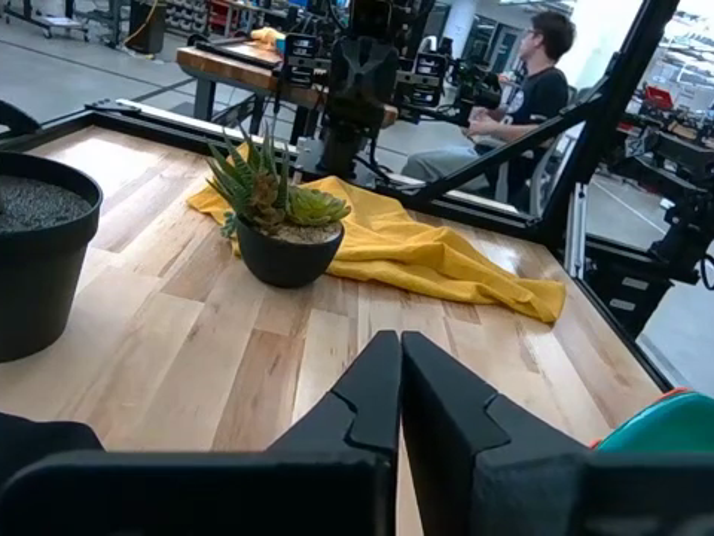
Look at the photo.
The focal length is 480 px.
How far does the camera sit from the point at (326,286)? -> Looks like 48.4 centimeters.
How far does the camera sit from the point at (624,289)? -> Looks like 82.8 centimeters.
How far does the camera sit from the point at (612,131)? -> Looks like 70.3 centimeters.
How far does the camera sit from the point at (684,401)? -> Looks like 28.1 centimeters.
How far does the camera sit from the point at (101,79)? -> Looks like 417.4 centimeters.
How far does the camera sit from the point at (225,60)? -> Looks like 170.3 centimeters.
